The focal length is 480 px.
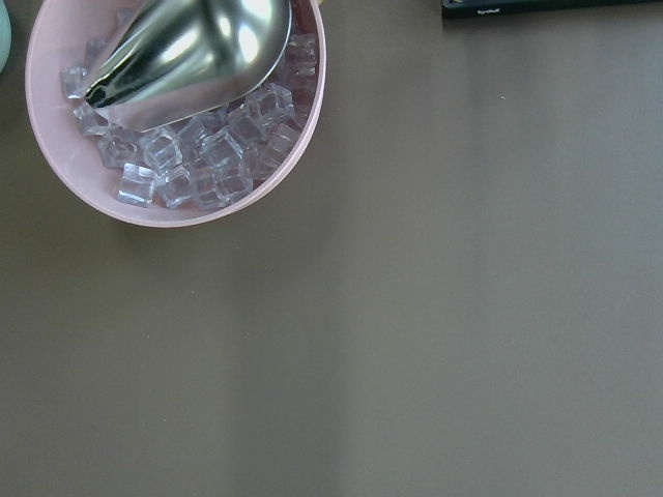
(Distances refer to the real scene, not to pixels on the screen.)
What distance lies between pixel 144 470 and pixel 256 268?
194 mm

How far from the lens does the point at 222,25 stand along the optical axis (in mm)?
280

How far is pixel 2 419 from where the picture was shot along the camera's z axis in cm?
41.8

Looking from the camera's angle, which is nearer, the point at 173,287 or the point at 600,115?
the point at 600,115

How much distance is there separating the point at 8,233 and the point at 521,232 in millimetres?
430

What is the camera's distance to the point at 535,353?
355 millimetres

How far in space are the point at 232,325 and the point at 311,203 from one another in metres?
0.118

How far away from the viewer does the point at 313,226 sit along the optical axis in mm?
380

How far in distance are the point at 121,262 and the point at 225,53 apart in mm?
208

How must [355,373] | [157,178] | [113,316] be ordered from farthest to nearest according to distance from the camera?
[113,316], [355,373], [157,178]

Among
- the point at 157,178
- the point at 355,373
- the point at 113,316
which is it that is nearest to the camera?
the point at 157,178

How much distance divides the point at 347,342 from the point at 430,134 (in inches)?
6.83

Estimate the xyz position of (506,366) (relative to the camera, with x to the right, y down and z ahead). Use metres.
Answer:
(0.129, 0.089, 0.357)

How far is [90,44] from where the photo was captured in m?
0.348

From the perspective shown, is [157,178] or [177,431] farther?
[177,431]

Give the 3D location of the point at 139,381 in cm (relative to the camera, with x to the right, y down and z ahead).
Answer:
(-16.1, 11.2, 40.0)

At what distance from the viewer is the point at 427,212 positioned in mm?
367

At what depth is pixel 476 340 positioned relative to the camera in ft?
1.184

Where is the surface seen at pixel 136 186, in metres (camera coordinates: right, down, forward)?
(-0.138, -0.042, 0.337)

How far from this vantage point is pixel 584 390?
1.146 feet

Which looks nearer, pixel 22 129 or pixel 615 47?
pixel 615 47

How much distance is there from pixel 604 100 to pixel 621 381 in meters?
0.205

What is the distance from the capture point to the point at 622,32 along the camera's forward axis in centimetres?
34.8
